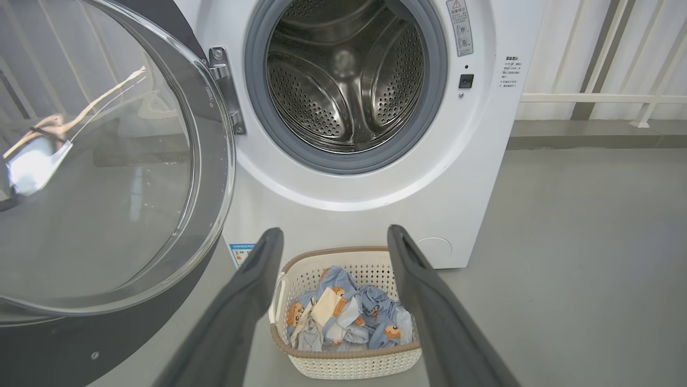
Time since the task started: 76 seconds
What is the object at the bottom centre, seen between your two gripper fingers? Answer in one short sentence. It is a basket with clothes in it.
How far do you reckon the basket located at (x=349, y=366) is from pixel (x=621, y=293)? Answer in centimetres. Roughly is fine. approx. 66 cm
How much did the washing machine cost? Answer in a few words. Can't tell from the photo.
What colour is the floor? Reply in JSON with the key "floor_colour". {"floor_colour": "grey"}
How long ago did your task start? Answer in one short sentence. The task started 76 seconds ago.
